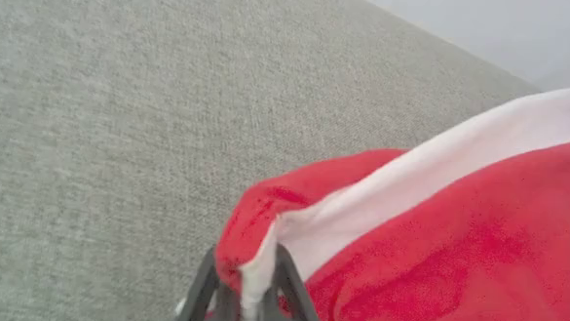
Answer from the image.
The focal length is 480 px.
Query: How much is the distance from point column 102, row 220 to point column 328, row 138, in m?
Result: 0.089 meters
Query: How much is the distance from point column 12, row 217 to point column 138, row 245, in m?
Result: 0.028 meters
Query: How much is the distance from point column 332, row 116 to point column 38, row 223, in m?
Result: 0.114 meters
Query: Checking: how far is point column 132, row 140 from my camera right now, in m?
Result: 0.131 meters
Query: what depth is point column 332, row 116 at
Answer in m.
Result: 0.185 meters
Query: Is point column 38, row 223 more remote from the camera than point column 328, row 138?
Result: no
